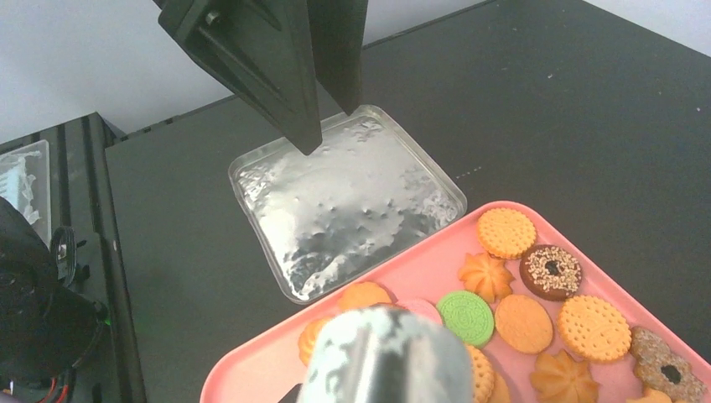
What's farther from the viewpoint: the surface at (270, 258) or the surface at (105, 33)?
the surface at (105, 33)
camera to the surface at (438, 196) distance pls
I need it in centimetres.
34.7 centimeters
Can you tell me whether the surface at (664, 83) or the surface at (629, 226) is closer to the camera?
the surface at (629, 226)
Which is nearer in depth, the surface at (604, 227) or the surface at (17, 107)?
the surface at (604, 227)
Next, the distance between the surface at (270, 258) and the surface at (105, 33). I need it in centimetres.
34.0 centimeters
